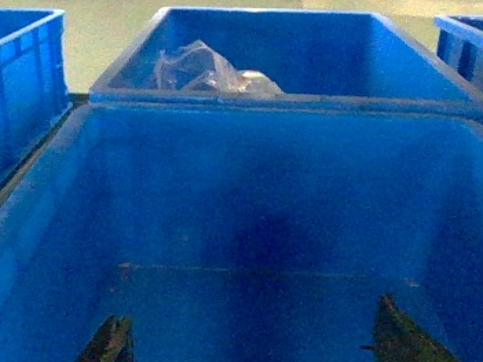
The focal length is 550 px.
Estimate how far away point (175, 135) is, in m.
0.458
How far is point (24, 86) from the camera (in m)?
0.753
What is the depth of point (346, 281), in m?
0.500
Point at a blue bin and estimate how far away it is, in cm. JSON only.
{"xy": [351, 69], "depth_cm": 87.7}
